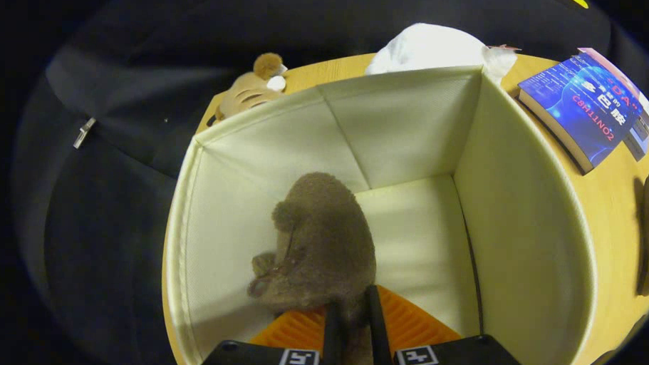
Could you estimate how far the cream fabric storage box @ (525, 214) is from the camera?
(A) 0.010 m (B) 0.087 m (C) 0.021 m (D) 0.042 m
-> B
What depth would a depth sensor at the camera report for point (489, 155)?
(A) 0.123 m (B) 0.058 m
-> A
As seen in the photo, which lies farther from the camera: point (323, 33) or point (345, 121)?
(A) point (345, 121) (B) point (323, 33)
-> B
